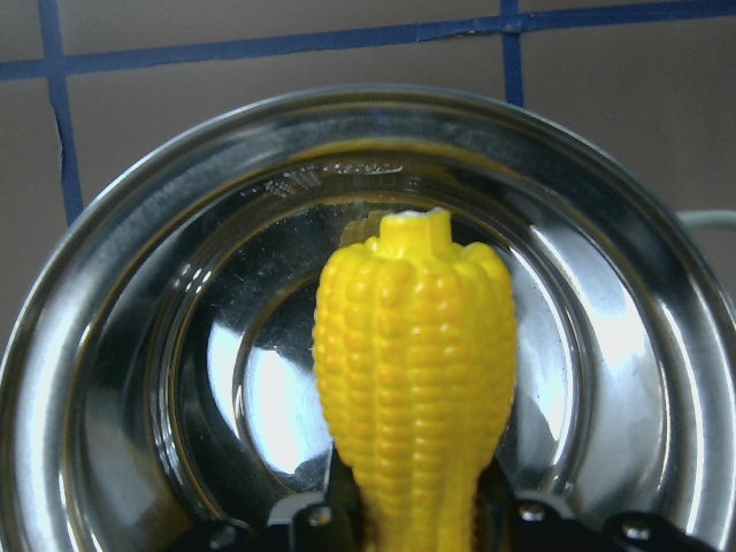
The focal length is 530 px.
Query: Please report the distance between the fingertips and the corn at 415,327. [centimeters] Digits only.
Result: 6.8
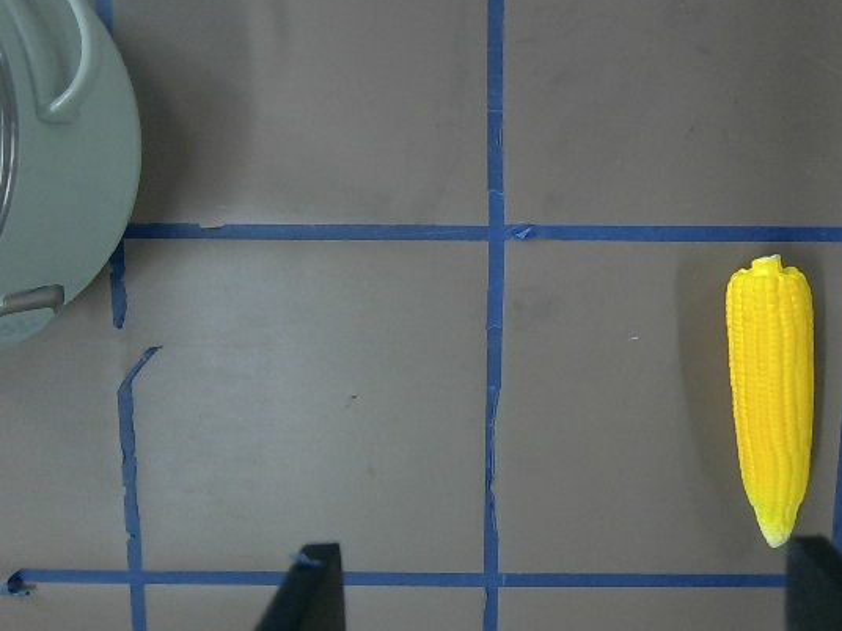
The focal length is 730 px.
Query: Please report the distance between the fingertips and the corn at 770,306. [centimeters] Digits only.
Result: 30.8
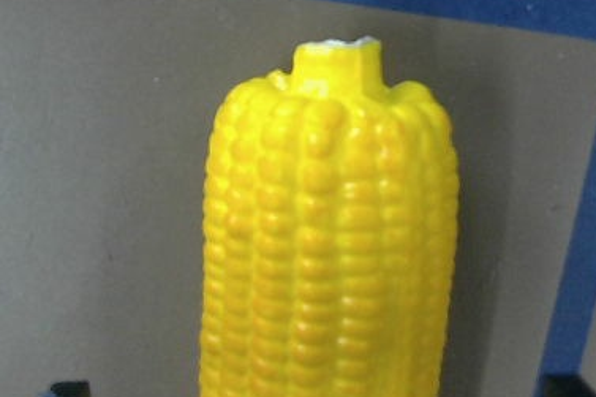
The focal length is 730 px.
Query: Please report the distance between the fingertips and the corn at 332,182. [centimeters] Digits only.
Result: 5.8
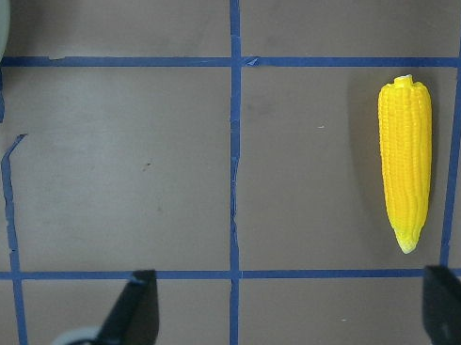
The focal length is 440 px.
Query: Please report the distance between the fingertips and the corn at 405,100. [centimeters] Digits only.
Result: 29.6
